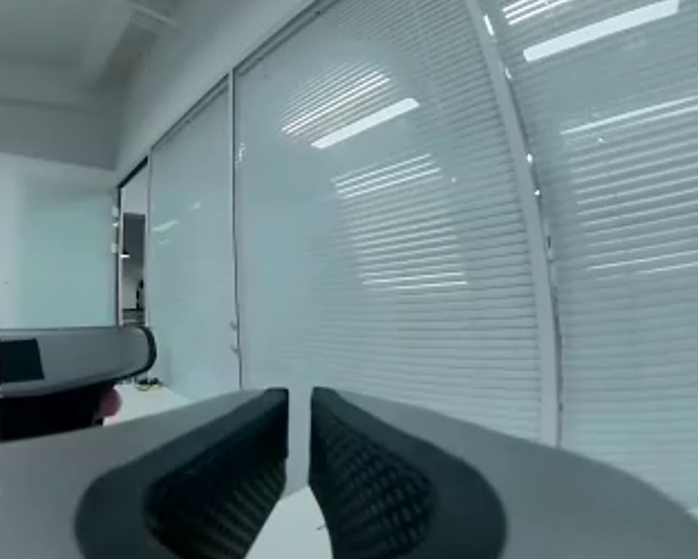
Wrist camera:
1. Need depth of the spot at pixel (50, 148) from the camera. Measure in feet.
7.0 ft.
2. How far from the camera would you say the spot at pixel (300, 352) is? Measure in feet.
3.6 ft or so.
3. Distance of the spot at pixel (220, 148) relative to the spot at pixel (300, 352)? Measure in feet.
roughly 3.3 ft
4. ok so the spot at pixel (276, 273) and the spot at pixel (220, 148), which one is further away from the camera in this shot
The spot at pixel (220, 148) sits farther back.
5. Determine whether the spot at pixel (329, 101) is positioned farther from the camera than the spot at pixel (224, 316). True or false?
false
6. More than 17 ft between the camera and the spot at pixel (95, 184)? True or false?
false
